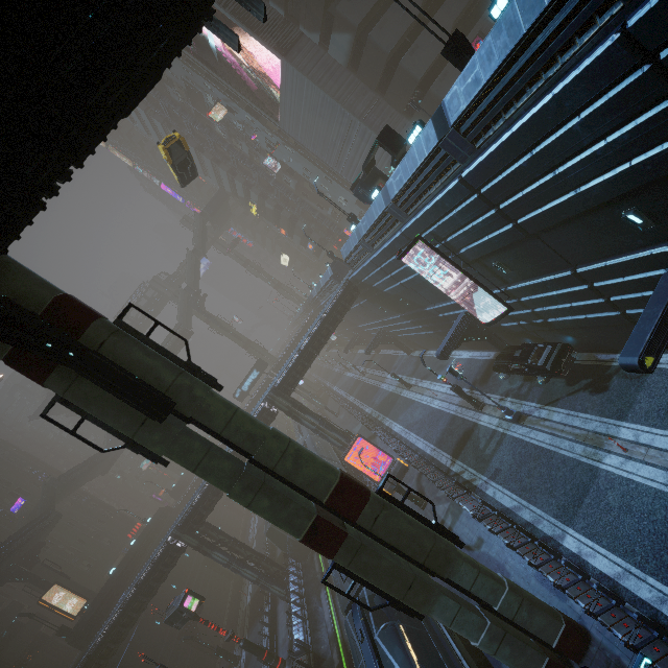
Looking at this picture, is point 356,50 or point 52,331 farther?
point 356,50

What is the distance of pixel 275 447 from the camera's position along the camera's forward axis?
370 inches

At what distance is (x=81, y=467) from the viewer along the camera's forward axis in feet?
164

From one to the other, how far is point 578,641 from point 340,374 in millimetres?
56539

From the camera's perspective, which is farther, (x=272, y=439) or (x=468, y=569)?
(x=468, y=569)

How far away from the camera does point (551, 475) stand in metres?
15.6

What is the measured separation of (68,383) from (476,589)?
13146 millimetres

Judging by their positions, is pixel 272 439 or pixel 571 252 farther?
pixel 571 252

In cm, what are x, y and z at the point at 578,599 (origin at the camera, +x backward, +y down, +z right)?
(-1129, 898, 827)

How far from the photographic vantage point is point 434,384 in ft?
101

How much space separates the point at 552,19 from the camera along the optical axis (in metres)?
7.70

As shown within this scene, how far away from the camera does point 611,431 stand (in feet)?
47.6

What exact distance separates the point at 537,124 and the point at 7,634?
63223mm

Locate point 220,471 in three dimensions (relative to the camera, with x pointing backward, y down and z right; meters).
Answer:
(-9.16, 3.76, -3.10)

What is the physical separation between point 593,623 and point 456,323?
603 inches

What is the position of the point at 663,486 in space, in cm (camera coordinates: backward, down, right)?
(-1178, 539, 1162)

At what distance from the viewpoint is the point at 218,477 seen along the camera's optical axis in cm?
913

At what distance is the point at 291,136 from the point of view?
3700 cm

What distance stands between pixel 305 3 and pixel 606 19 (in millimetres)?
28037

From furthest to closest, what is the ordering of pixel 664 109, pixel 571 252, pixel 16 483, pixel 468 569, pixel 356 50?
pixel 16 483
pixel 356 50
pixel 571 252
pixel 468 569
pixel 664 109

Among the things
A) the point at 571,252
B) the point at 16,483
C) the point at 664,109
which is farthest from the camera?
the point at 16,483

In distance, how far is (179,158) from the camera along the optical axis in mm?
21453

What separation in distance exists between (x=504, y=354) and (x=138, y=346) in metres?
20.7
